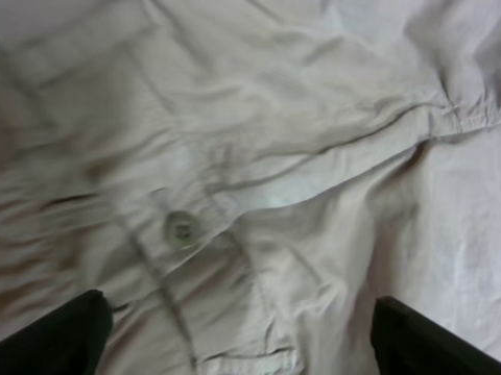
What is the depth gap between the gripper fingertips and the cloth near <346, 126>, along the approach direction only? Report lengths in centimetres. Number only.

11

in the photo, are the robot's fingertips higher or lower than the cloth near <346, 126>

lower

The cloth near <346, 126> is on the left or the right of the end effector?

right

